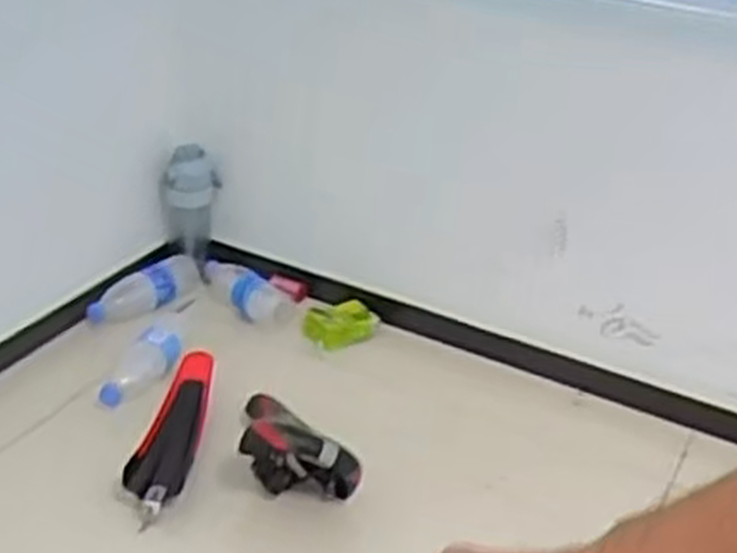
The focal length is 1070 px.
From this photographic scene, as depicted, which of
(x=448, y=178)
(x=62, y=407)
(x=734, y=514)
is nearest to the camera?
(x=734, y=514)

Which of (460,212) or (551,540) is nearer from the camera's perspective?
(551,540)

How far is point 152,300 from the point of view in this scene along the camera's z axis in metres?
1.653

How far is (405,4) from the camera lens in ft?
4.743

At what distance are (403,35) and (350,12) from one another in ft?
0.273

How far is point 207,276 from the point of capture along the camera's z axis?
1730 mm

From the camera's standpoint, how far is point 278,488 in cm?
137.7

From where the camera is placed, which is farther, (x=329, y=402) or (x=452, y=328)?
(x=452, y=328)

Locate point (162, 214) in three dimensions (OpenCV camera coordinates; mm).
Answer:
(-328, -99, 1705)

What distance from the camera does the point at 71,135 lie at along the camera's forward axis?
5.129 feet

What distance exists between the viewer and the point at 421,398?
5.100 feet

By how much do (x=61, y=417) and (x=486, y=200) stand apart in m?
0.681

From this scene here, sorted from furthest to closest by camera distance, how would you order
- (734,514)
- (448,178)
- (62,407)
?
1. (448,178)
2. (62,407)
3. (734,514)

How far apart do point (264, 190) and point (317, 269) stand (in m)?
0.162

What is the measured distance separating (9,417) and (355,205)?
0.603m

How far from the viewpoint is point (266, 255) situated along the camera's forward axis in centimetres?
178.4

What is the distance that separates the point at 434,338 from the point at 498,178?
28.7 cm

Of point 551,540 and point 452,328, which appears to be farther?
point 452,328

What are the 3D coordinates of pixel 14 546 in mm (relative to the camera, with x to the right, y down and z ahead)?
(-406, 310, 1233)

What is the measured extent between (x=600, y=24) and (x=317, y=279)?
0.622 m

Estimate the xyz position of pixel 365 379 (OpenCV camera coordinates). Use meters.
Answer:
(-0.004, 0.153, 1.592)

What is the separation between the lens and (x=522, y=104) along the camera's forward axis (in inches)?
58.62

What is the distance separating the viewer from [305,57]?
1539mm
